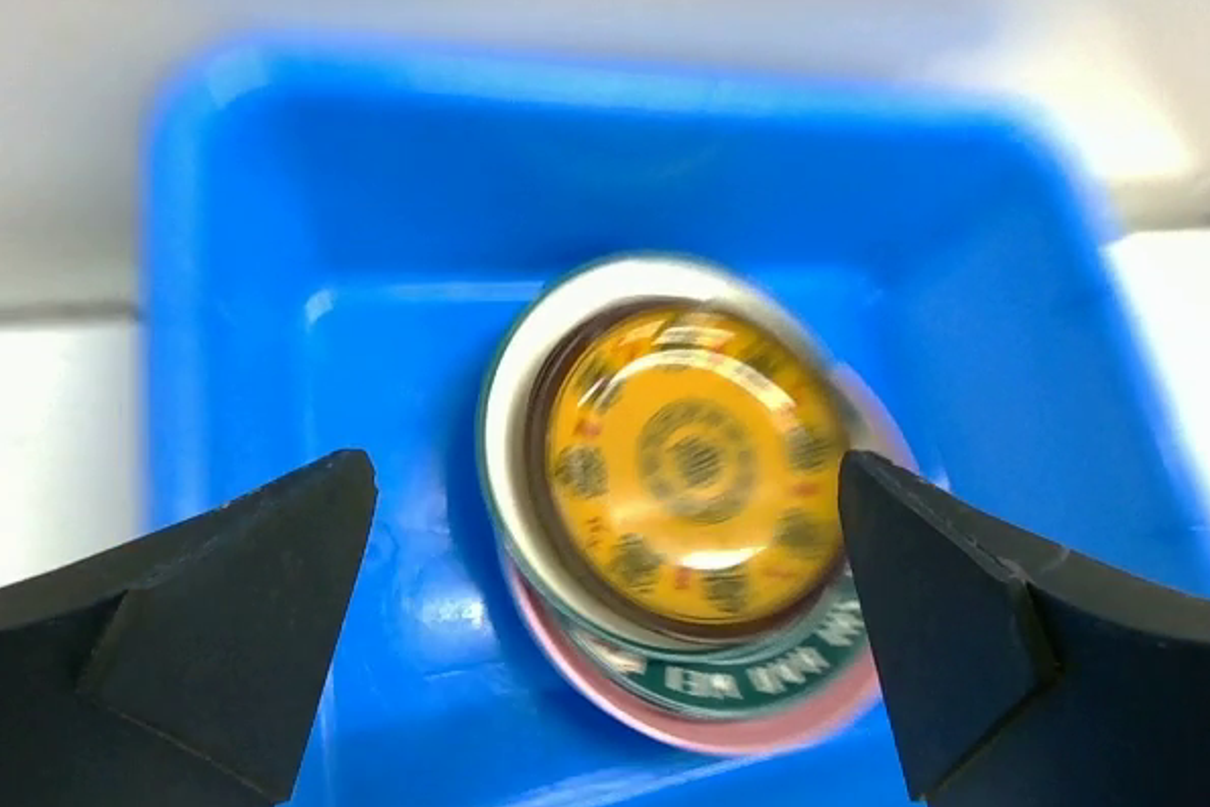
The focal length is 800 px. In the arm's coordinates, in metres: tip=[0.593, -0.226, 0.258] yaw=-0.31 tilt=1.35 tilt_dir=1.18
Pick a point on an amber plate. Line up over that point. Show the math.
Amber plate: pixel (694, 464)
Where the gripper would land: (467, 634)
Gap right in the image ≈ 0.090 m
Gap up in the image ≈ 0.073 m
Image right, in the arm's axes = (cos(yaw), sin(yaw)) = (cos(-0.31), sin(-0.31)) = (0.952, -0.305)
Image up, in the arm's axes = (-sin(yaw), cos(yaw)) = (0.305, 0.952)
Move = gap right × image right + gap up × image up = 0.090 × (0.952, -0.305) + 0.073 × (0.305, 0.952) = (0.108, 0.042) m
Goal = tip + move = (0.593, -0.226) + (0.108, 0.042) = (0.701, -0.184) m
Length of the move = √(0.108² + 0.042²) = 0.116 m
Lined up already (within 0.02 m)? 0.116 ≥ 0.02, so no
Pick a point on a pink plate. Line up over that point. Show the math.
Pink plate: pixel (735, 726)
Where the gripper would land: (467, 634)
Gap right in the image ≈ 0.106 m
Gap up in the image ≈ -0.038 m
Image right, in the arm's axes = (cos(yaw), sin(yaw)) = (cos(-0.31), sin(-0.31)) = (0.952, -0.305)
Image up, in the arm's axes = (-sin(yaw), cos(yaw)) = (0.305, 0.952)
Move = gap right × image right + gap up × image up = 0.106 × (0.952, -0.305) + (-0.038) × (0.305, 0.952) = (0.089, -0.069) m
Goal = tip + move = (0.593, -0.226) + (0.089, -0.069) = (0.682, -0.295) m
Length of the move = √(0.089² + (-0.069)²) = 0.113 m
Lined up already (within 0.02 m)? 0.113 ≥ 0.02, so no
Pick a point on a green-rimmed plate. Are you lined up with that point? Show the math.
Green-rimmed plate: pixel (775, 681)
Where the gripper would land: (467, 634)
Gap right in the image ≈ 0.123 m
Gap up in the image ≈ -0.020 m
Image right, in the arm's axes = (cos(yaw), sin(yaw)) = (cos(-0.31), sin(-0.31)) = (0.952, -0.305)
Image up, in the arm's axes = (-sin(yaw), cos(yaw)) = (0.305, 0.952)
Move = gap right × image right + gap up × image up = 0.123 × (0.952, -0.305) + (-0.020) × (0.305, 0.952) = (0.111, -0.057) m
Goal = tip + move = (0.593, -0.226) + (0.111, -0.057) = (0.704, -0.283) m
Length of the move = √(0.111² + (-0.057)²) = 0.125 m
Lined up (within 0.02 m)? 0.125 ≥ 0.02, so no
